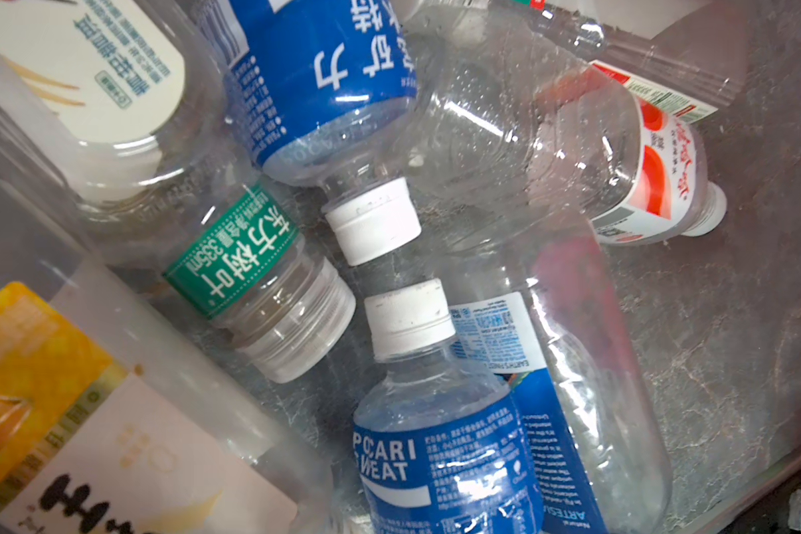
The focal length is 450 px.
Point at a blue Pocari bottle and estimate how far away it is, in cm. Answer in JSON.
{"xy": [438, 439], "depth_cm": 14.2}
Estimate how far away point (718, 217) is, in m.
0.271
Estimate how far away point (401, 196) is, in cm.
15.8
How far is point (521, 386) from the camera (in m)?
0.172
